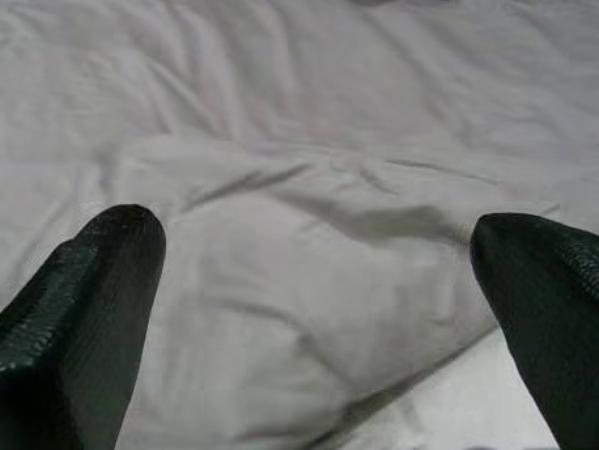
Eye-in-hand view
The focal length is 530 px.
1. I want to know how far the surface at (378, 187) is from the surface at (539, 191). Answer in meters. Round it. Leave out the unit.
0.15
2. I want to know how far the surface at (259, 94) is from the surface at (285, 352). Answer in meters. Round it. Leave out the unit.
0.47
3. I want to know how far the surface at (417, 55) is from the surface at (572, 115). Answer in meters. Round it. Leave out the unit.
0.25
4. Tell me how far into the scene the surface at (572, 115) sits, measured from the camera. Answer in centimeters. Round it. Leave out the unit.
62
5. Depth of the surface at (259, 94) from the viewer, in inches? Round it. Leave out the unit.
29
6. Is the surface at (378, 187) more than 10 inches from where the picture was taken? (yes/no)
yes
